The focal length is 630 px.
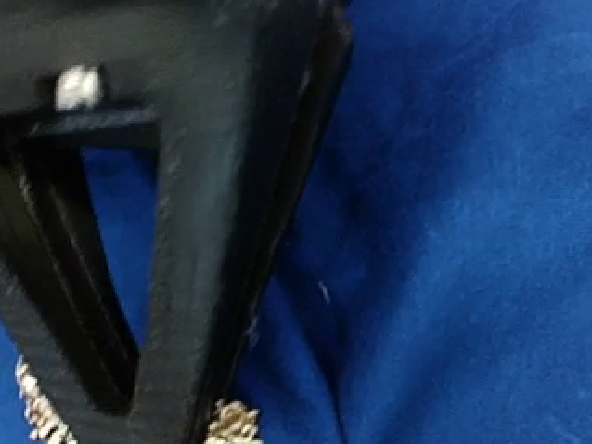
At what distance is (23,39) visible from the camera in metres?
0.07

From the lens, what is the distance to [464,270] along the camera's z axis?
0.10m

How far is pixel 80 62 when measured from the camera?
6.6 cm

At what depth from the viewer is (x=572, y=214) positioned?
10.1cm

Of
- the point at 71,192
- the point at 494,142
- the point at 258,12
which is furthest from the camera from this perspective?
the point at 494,142

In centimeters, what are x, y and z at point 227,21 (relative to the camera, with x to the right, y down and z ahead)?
(-0.7, -2.0, 5.9)

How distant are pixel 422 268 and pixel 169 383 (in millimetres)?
48

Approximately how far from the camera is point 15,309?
0.271 feet

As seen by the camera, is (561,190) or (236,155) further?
(561,190)

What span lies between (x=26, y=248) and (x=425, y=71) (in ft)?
0.27

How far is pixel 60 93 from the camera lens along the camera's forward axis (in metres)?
0.07

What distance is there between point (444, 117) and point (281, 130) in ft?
0.19

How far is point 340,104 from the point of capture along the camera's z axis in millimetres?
127

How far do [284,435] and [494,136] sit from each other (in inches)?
2.60

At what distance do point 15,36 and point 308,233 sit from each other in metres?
0.07

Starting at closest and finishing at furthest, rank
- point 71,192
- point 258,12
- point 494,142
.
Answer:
1. point 258,12
2. point 71,192
3. point 494,142

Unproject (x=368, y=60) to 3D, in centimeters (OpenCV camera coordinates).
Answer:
(1.5, -3.4, 12.7)

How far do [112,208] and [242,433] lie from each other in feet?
0.20

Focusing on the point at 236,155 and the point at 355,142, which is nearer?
the point at 236,155

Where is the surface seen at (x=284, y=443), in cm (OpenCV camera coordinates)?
(-0.2, 3.9, 10.7)

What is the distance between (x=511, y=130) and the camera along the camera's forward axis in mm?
111

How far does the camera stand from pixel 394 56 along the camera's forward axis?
0.12m
